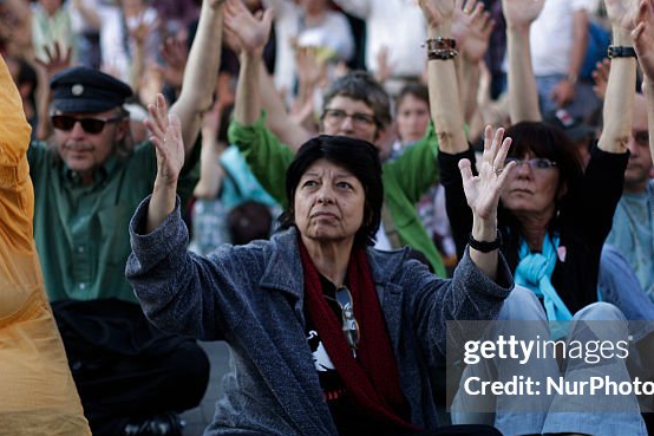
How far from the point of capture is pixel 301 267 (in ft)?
13.6

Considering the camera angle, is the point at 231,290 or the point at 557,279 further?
the point at 557,279

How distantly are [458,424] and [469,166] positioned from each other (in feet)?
2.76

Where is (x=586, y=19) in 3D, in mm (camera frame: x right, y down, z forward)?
(1743, -1333, 8880)

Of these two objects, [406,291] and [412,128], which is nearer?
[406,291]

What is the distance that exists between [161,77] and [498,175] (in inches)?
227

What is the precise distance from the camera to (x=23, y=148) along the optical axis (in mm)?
4148

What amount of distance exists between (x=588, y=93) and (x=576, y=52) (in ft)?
1.16

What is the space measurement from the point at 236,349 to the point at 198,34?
130cm

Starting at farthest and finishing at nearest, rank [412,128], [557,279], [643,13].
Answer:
1. [412,128]
2. [557,279]
3. [643,13]

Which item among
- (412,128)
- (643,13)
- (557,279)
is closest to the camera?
(643,13)

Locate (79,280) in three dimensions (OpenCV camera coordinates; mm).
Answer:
(-1001, 253, 5334)

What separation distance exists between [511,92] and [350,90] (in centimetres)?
68

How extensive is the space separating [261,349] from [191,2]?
7.65 metres

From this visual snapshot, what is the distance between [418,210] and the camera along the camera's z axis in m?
6.80

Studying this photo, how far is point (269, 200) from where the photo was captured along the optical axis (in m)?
7.94

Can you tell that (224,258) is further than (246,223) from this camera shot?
No

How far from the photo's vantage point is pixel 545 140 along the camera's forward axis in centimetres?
486

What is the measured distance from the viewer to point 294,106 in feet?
25.7

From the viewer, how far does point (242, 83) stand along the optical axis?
549 centimetres

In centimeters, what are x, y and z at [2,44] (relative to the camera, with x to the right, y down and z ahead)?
(-262, -140, 1067)

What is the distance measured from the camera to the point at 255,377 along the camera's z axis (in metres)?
4.10

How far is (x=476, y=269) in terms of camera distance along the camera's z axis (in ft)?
13.0
